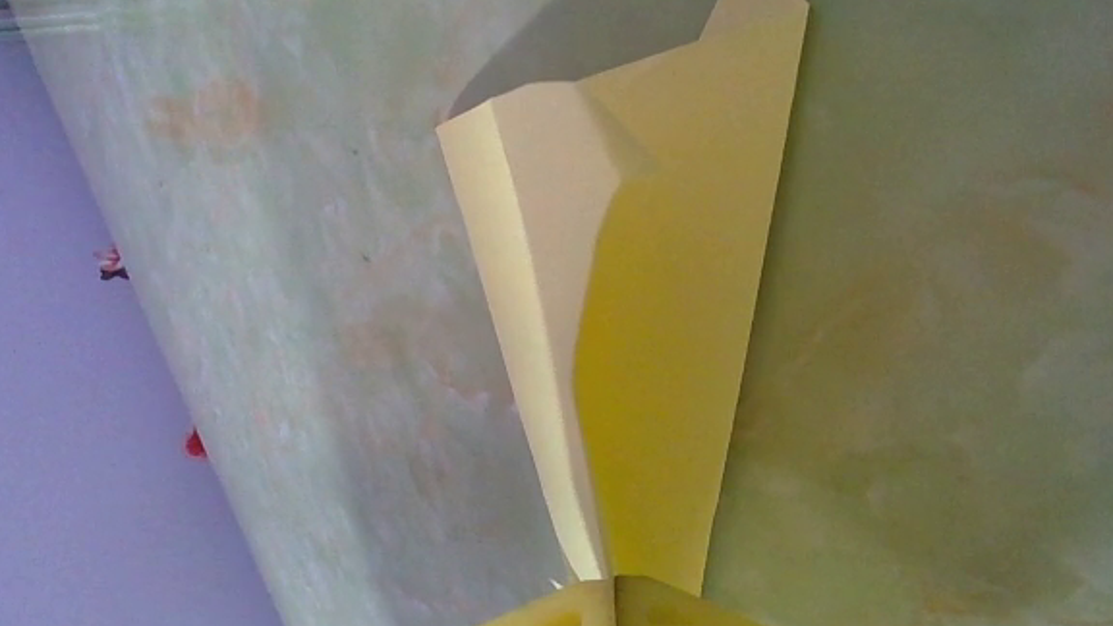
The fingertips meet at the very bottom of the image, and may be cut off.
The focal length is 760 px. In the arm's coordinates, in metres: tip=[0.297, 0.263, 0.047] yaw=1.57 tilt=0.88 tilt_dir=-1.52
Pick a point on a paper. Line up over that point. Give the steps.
Paper: at (615, 192)
Where the gripper would land: (785, 496)
Gap right in the picture ≈ -0.016 m
Gap up in the picture ≈ 0.047 m
Picture right, in the arm's axes = (cos(yaw), sin(yaw)) = (cos(1.57), sin(1.57)) = (0.001, 1.000)
Picture up, in the arm's axes = (-sin(yaw), cos(yaw)) = (-1.000, 0.001)
Move = gap right × picture right + gap up × picture up = -0.016 × (0.001, 1.000) + 0.047 × (-1.000, 0.001) = (-0.047, -0.016) m
New position = tip + move = (0.297, 0.263) + (-0.047, -0.016) = (0.250, 0.247) m
Distance to move = √((-0.047)² + (-0.016)²) = 0.050 m
Lined up before moving (within 0.02 m)? 0.050 ≥ 0.02, so no
